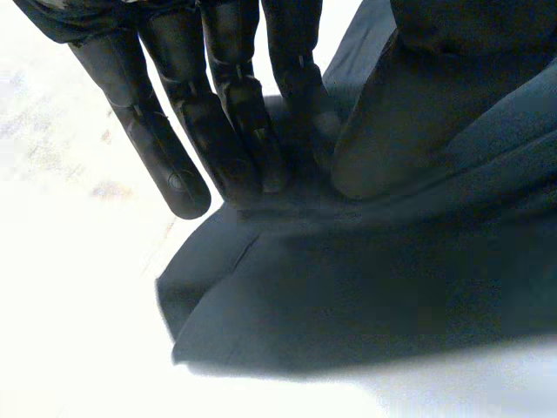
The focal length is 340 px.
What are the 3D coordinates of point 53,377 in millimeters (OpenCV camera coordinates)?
(-270, 198, 404)

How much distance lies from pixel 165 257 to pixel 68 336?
14.9 cm

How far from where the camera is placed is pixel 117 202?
48.1 cm

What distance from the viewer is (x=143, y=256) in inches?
19.32

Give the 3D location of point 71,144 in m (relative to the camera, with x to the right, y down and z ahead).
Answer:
(-0.281, -0.090, 0.458)

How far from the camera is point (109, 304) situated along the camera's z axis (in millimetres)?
453

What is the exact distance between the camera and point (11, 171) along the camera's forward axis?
1.356ft

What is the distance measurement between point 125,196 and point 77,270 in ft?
0.386

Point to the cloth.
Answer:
(348, 288)

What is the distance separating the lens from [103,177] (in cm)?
47.6

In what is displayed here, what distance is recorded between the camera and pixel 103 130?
0.486 m

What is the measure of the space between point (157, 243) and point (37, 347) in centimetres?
18.6

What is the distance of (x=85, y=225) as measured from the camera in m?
0.453

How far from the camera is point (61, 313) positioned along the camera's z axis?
0.420 metres

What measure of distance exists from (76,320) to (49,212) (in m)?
0.141
